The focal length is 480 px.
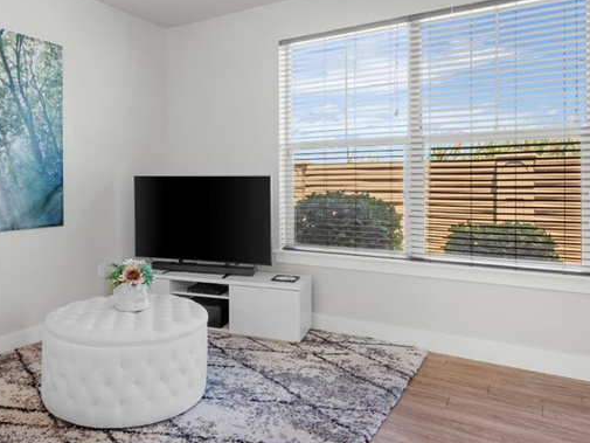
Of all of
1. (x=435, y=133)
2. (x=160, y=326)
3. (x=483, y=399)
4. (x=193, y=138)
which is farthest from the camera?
(x=193, y=138)

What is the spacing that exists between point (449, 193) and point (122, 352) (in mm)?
2462

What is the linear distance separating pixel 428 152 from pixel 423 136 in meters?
0.12

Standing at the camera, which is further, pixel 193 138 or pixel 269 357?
pixel 193 138

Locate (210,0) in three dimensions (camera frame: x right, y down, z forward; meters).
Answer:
(-0.71, -1.82, 3.75)

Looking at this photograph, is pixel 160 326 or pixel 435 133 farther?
pixel 435 133

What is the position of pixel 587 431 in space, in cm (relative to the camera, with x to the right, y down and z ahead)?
(133, 97, 268)

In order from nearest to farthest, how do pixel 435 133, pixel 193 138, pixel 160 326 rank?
pixel 160 326 → pixel 435 133 → pixel 193 138

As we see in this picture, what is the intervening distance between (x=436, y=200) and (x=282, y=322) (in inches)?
55.0

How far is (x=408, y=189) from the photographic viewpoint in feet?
12.2

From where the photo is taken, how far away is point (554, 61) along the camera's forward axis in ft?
10.7

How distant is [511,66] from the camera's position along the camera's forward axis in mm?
3343

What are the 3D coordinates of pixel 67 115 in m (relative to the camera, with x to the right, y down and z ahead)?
(-1.76, -0.82, 3.39)

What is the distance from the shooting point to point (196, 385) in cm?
250

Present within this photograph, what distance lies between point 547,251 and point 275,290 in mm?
1749

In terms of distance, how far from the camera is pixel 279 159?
13.3ft

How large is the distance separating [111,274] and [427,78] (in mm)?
2542

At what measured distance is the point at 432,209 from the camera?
3656mm

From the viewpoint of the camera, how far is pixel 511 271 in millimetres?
3415

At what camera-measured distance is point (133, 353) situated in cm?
218

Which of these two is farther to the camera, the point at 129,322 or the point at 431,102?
the point at 431,102

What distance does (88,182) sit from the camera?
364 centimetres

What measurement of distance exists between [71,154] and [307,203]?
1943mm
